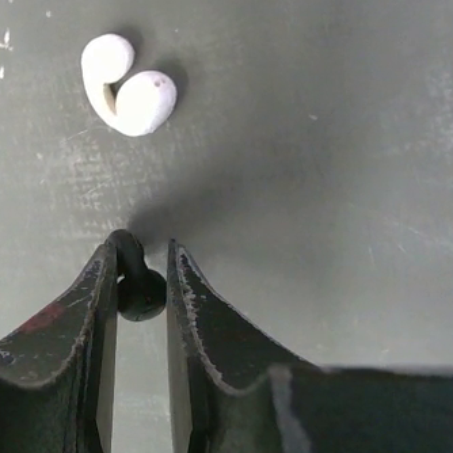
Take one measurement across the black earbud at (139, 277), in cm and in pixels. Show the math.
Physical size ≈ 2.5 cm
Endpoints: (133, 235), (145, 319)
Size in pixels = √((145 − 133)² + (319 − 235)²) = 85 px
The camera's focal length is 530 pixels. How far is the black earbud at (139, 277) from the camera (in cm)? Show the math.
Distance = focal length × physical size ÷ size in pixels = 530 × 2.5 ÷ 85 = 15.6 cm
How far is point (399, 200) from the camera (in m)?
0.130
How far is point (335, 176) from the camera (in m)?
0.134
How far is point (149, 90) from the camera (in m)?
0.132
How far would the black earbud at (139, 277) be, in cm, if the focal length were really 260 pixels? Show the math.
Distance = focal length × physical size ÷ size in pixels = 260 × 2.5 ÷ 85 = 7.6 cm
